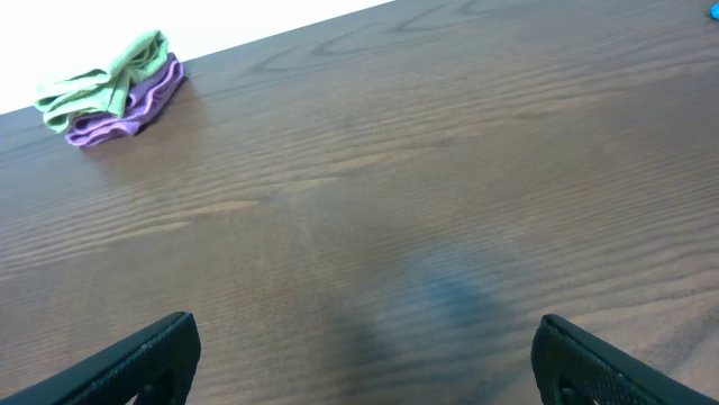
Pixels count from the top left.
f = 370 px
> Which direction along each gripper axis, and how far, to get the fingertips on the cloth at (85, 90)? No need to be exact.
left by 29 cm, up by 1 cm, forward by 32 cm
